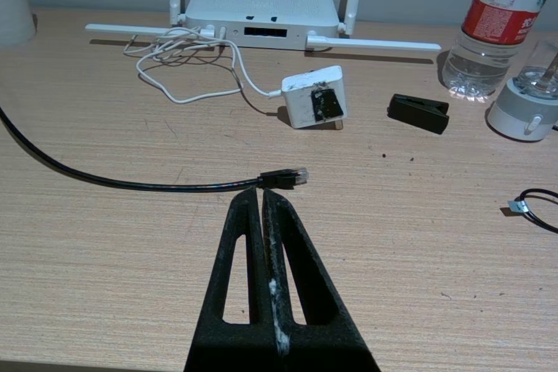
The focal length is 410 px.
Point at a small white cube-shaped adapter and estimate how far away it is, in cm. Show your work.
Position in the image: (314, 93)
Endpoints: (286, 102), (344, 91)
Span in pixels = sqrt((344 - 286)**2 + (102 - 91)**2) = 59 px
Actual span ~ 6.0 cm
Depth = focal length * actual span / span in pixels = 410 * 6.0 / 59 = 41.7 cm
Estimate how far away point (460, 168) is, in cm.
41.9
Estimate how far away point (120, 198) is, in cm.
37.1
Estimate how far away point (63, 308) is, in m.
0.28
